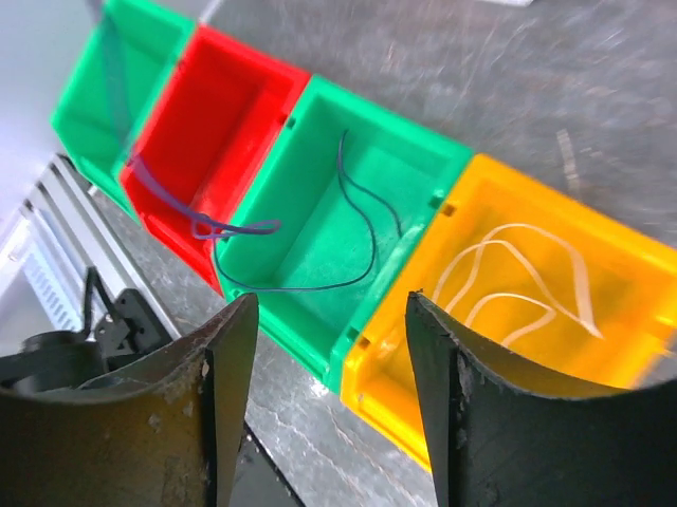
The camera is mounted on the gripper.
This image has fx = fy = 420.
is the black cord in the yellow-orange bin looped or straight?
the cord in there is white, not black, and it's looped

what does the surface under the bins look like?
mottled grey, a bit shiny

Could you work out the distance between the yellow bin @ <624, 248> and the green bin @ <423, 158>? Report lengths in cm.
11.9

Can you estimate how far point <314, 456> is from point <660, 356>? Report lengths in cm.
24.7

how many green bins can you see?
two

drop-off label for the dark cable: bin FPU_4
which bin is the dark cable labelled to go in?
bin FPU_4

what depth is the yellow bin @ <624, 248> at
Report lengths in cm.
19.2

